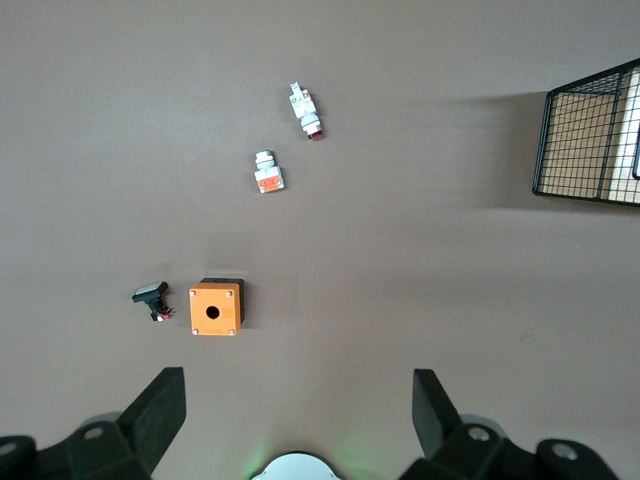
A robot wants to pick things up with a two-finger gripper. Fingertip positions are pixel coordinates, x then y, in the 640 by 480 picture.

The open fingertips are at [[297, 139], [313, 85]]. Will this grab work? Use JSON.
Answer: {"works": true}

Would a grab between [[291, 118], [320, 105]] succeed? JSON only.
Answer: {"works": true}

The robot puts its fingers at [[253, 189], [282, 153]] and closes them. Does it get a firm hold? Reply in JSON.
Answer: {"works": true}

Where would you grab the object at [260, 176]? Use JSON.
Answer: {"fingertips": [[252, 174], [287, 168]]}

